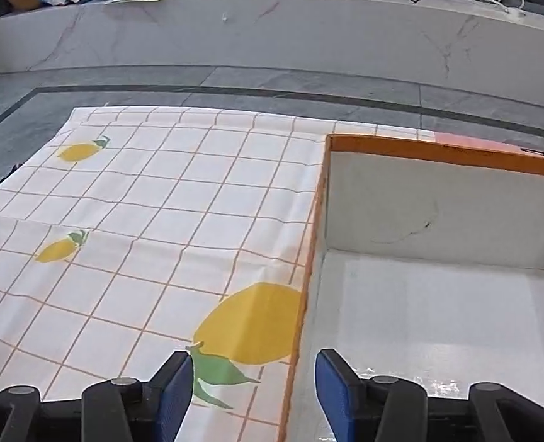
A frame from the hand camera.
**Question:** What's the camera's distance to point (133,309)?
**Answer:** 0.35 m.

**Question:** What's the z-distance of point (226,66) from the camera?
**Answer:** 1.75 m.

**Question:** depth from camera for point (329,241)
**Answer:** 0.38 m.

